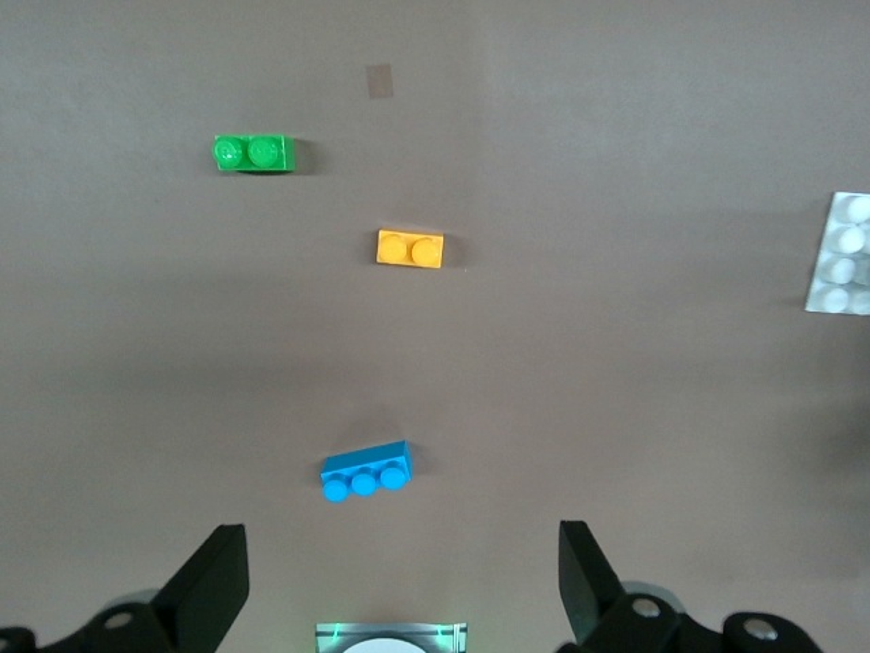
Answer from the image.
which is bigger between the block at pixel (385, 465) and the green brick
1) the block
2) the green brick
1) the block
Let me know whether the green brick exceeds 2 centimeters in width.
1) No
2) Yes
2) Yes
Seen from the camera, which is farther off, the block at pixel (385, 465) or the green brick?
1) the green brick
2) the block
2) the block
